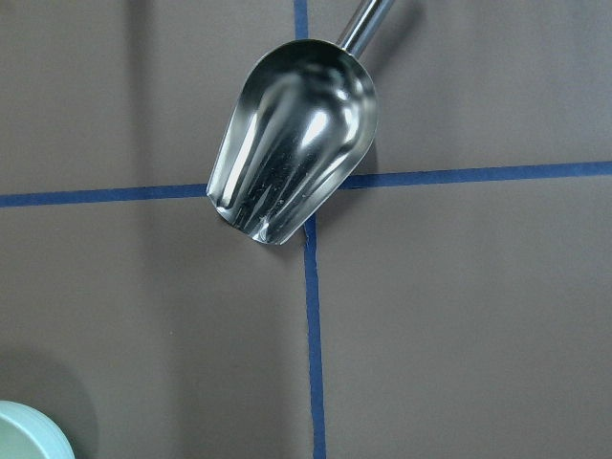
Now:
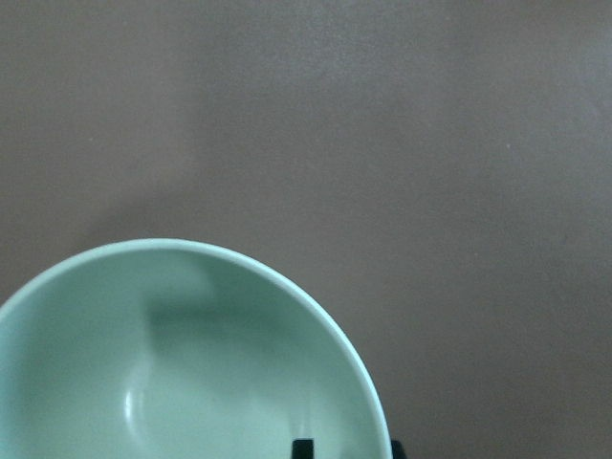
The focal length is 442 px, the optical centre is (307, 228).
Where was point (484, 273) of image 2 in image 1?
[158, 397]
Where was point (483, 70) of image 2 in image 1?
[159, 291]
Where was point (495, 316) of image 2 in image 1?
[164, 419]
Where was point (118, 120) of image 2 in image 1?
out of view
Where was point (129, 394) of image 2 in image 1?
out of view
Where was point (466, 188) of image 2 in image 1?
[150, 353]
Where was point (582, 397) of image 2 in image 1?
out of view
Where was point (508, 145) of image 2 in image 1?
[171, 331]
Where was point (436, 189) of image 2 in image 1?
[135, 353]
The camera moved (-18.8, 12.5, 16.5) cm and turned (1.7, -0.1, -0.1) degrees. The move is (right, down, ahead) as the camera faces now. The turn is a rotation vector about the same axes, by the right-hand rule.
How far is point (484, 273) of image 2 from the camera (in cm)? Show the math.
Match in image 1: (158, 397)
Lens distortion: small
Corrected for the turn = (158, 397) rotated by (-1.7, 0.1, 0.1) degrees = (157, 412)
Parallax in x = 157 − 484 = -327 px
Pixels from centre = 157 − 307 = -150 px
Depth = (focal length × move right − pixels from centre × move ahead) / parallax = (442 × (-18.8) − (-150) × 16.5) / (-327) = (-8309.6 − (-2475)) / (-327) = -5834.6 / (-327) = 17.8 cm
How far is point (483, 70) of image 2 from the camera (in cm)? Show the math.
Match in image 1: (159, 291)
Lens distortion: small
Corrected for the turn = (159, 291) rotated by (-1.7, 0.1, 0.1) degrees = (159, 304)
Parallax in x = 159 − 483 = -324 px
Pixels from centre = 159 − 307 = -148 px
Depth = (focal length × move right − pixels from centre × move ahead) / parallax = (442 × (-18.8) − (-148) × 16.5) / (-324) = (-8309.6 − (-2442)) / (-324) = -5867.6 / (-324) = 18.1 cm
